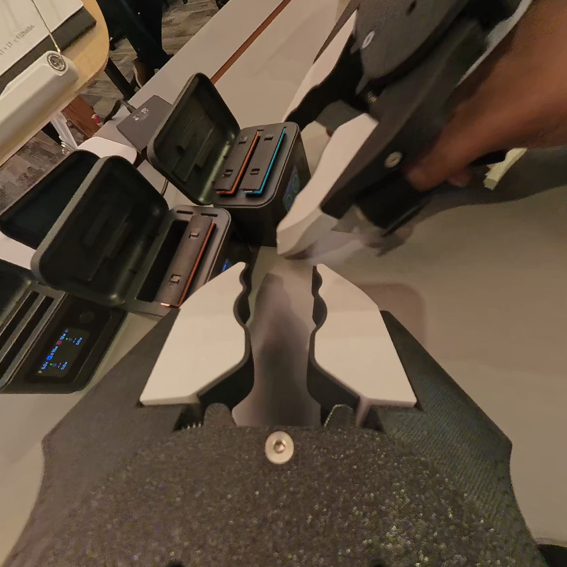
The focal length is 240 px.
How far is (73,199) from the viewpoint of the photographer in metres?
0.113

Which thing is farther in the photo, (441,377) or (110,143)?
(110,143)

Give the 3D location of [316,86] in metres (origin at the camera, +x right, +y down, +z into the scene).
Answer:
(0.020, -0.121, 0.146)

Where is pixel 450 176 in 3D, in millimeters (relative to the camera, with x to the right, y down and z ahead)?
(89, -57, 126)

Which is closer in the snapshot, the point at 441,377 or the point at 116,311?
the point at 441,377

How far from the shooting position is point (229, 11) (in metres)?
0.435

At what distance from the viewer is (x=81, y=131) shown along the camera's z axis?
1938mm

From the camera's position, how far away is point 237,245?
6.24 inches

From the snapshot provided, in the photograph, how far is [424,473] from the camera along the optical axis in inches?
1.80

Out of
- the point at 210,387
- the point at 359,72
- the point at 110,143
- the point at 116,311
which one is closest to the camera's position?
the point at 210,387

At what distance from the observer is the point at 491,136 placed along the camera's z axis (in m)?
0.098

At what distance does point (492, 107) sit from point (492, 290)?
0.293 ft

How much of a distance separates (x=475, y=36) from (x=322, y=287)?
92 millimetres

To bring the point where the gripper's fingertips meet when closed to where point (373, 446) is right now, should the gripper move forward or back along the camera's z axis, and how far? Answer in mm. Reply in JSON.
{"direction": "back", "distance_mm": 94}

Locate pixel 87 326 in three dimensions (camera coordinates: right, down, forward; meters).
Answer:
(-0.145, 0.032, 0.175)

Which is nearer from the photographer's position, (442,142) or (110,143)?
(442,142)

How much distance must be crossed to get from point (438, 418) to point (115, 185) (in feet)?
0.553

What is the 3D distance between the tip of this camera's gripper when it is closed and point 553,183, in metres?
0.174

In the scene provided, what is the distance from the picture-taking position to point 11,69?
7.57 inches

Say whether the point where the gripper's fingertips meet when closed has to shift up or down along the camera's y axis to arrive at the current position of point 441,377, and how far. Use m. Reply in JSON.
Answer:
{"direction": "down", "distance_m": 0.036}

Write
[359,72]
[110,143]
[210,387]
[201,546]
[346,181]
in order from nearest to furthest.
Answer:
[201,546]
[210,387]
[346,181]
[359,72]
[110,143]

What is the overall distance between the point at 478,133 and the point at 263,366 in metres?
0.158

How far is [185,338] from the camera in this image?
7.9 cm

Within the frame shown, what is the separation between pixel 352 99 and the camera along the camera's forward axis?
151mm

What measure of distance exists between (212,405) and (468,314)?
140 mm

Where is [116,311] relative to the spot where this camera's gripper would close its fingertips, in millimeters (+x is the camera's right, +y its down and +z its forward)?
(-132, 32, 46)

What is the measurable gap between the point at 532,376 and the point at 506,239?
76 mm
